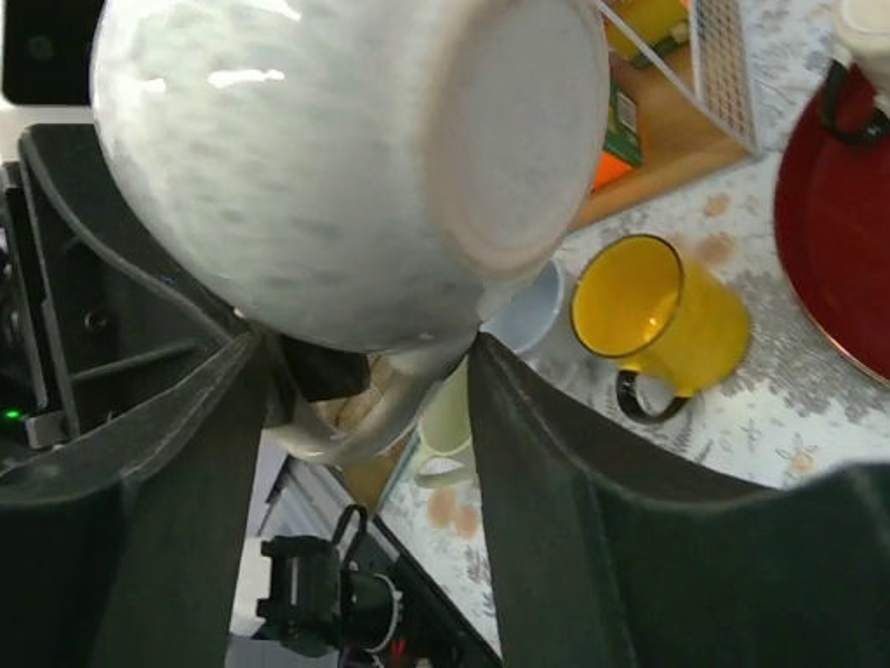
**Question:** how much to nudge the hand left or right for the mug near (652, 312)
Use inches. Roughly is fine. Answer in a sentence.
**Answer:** To be in line with the mug near (652, 312), the fingertips should slide 8 in right.

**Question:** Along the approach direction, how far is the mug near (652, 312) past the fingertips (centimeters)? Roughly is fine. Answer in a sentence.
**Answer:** Measured along the approach axis, the fingertips are short of the mug near (652, 312) by 22 cm.

